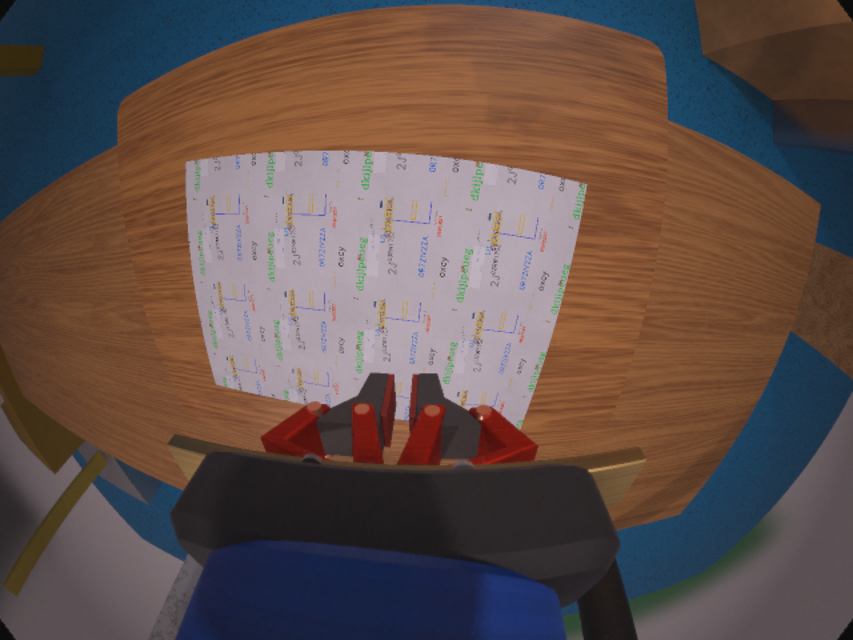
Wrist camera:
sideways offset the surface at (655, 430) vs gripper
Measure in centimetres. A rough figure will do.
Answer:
25 cm right
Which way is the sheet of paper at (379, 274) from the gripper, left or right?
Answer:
Left
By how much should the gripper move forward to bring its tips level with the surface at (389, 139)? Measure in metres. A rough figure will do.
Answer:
0.11 m
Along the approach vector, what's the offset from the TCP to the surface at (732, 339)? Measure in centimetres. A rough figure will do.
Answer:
10 cm
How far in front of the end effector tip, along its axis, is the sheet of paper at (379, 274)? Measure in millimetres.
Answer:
115 mm
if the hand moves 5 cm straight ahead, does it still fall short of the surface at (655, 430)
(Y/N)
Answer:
Y
